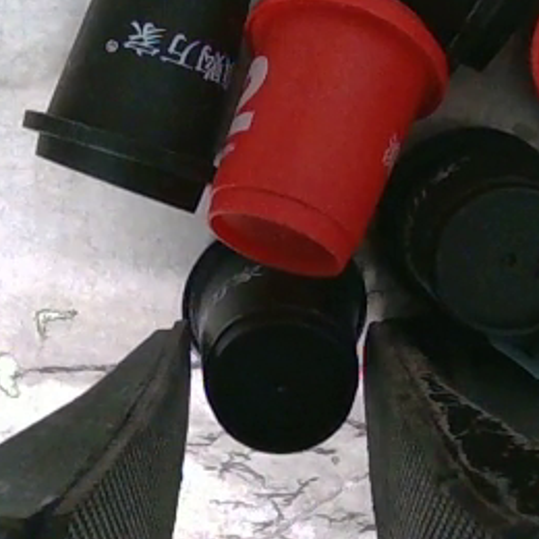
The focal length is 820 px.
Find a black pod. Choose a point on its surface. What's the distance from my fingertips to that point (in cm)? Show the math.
Where the fingertips would meet: at (257, 350), depth ≈ 14.9 cm
Black pod: at (133, 117), depth ≈ 13.0 cm
Forward = object depth - fingertip depth = 13.0 - 14.9 = -1.9 cm
Right of the fingertips ≈ -1.9 cm
Down from the fingertips ≈ -3.9 cm
Straight-line distance = sqrt(forward^2 + right^2 + down^2) = sqrt((-1.9)^2 + (-1.9)^2 + (-3.9)^2) = 4.7 cm
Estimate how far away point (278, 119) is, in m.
0.128
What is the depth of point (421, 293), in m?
0.159
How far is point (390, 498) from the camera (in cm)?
11.0
